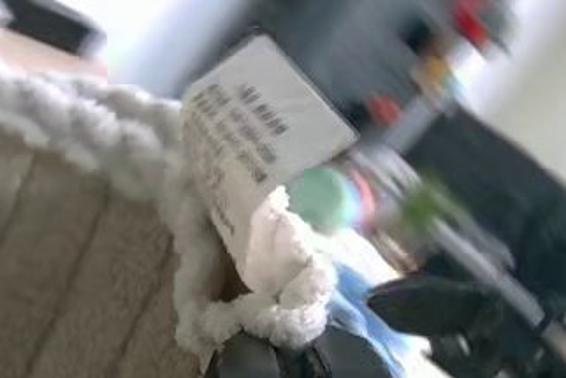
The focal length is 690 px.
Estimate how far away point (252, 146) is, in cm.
9.3
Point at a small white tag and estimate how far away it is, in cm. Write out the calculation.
Position in the image: (261, 123)
Endpoints: (208, 202), (321, 99)
Size in the image = sqrt((321 - 208)**2 + (202 - 99)**2) = 153 px
Actual size ~ 2.1 cm
Depth = focal length * actual size / size in the image = 690 * 2.1 / 153 = 9.5 cm
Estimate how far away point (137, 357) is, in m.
0.11
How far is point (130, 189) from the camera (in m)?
0.11
